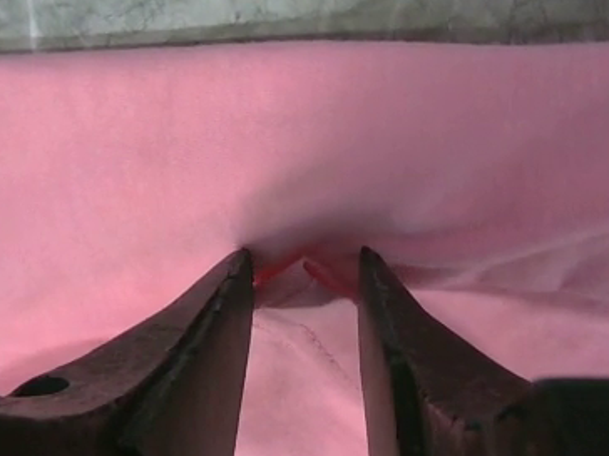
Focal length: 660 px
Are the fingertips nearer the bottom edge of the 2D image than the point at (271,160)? yes
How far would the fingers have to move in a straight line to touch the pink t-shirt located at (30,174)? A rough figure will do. 3in
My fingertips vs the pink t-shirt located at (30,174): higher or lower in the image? lower
